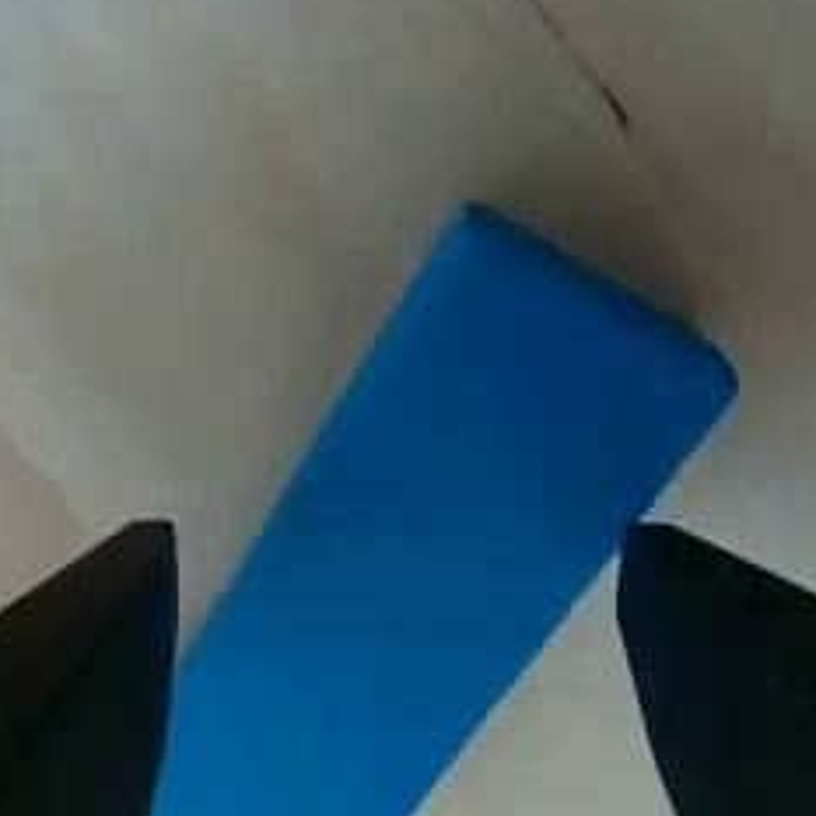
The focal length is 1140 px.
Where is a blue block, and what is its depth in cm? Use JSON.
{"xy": [530, 404], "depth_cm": 10.8}
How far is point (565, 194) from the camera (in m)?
0.11
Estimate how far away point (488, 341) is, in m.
0.11
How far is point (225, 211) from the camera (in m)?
0.12
